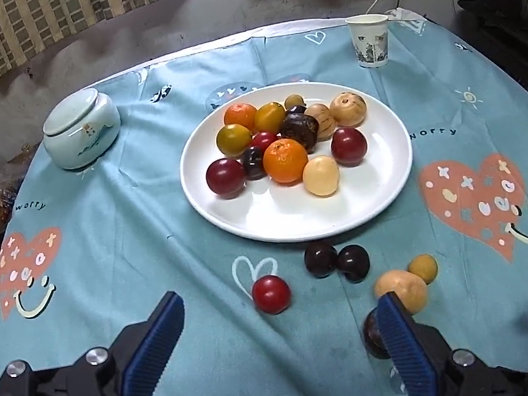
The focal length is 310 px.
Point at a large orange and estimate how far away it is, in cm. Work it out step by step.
Pixel: (283, 158)
Edge pixels: (276, 181), (292, 139)
Span in the image = sqrt((292 - 276)^2 + (181 - 139)^2) = 45 px
True span ≈ 4.6 cm
Distance from the camera = focal length * true span / span in the image = 310 * 4.6 / 45 = 31.7 cm
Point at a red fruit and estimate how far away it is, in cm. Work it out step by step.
Pixel: (269, 292)
Edge pixels: (251, 294), (291, 294)
Span in the image = 291 - 251 = 40 px
True span ≈ 3.2 cm
Distance from the camera = focal length * true span / span in the image = 310 * 3.2 / 40 = 24.8 cm
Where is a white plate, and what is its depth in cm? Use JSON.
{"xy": [269, 213], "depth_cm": 30.4}
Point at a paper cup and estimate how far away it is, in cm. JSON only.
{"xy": [369, 29], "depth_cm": 40.3}
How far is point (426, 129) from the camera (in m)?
0.36
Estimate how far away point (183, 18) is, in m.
0.89
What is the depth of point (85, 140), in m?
0.37
